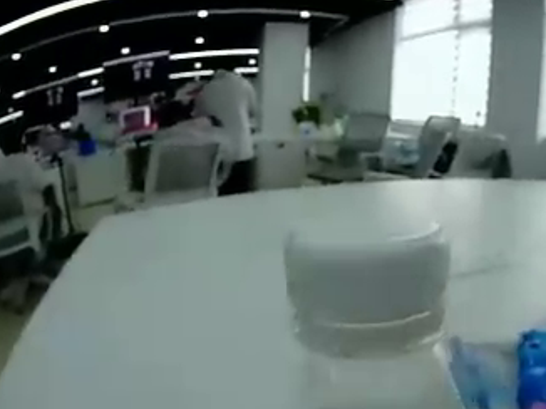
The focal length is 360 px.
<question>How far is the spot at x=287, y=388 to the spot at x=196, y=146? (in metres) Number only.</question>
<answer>1.764</answer>
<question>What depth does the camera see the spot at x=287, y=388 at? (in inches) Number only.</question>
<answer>9.8</answer>
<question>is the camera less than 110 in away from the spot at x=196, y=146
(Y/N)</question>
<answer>Y.</answer>
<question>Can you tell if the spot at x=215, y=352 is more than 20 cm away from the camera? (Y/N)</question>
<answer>Y.</answer>
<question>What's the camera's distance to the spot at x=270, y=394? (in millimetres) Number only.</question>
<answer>243</answer>
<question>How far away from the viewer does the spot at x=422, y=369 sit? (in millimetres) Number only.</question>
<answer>57</answer>
